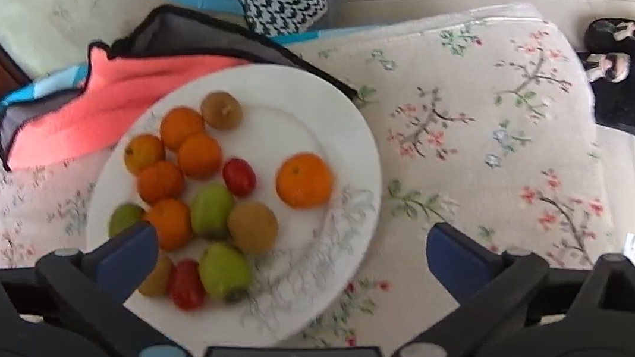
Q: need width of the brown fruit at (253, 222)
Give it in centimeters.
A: Approximately 2.8 cm
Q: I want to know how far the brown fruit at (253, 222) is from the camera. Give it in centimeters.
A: Approximately 23.6 cm
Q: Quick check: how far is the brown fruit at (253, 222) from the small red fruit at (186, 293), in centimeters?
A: Approximately 5.6 cm
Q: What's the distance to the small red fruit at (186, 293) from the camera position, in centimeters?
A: Approximately 23.1 cm
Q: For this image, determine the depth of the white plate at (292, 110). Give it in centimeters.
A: Approximately 29.6 cm
